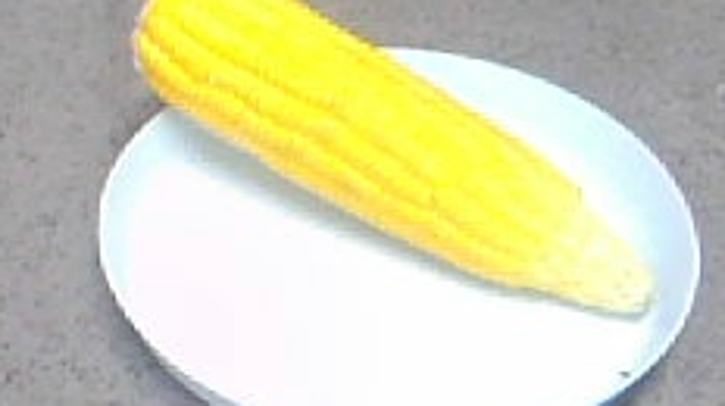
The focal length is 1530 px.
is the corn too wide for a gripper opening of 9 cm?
no
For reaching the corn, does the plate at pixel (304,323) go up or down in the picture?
up
